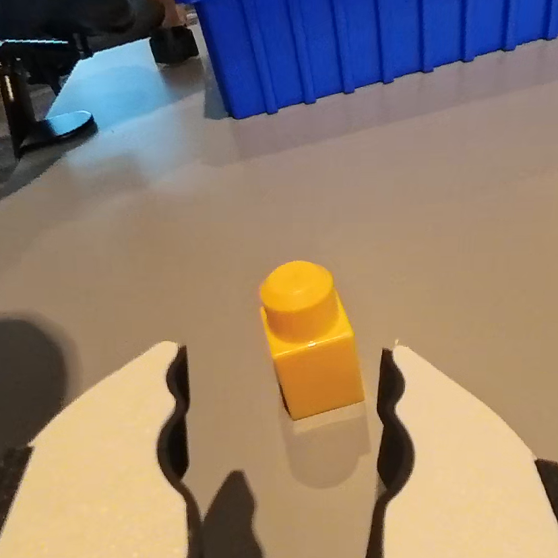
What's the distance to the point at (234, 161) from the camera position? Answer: 430 mm
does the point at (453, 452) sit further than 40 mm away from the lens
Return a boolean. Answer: true
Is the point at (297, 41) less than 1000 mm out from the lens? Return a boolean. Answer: true
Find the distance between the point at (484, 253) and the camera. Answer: 277 mm
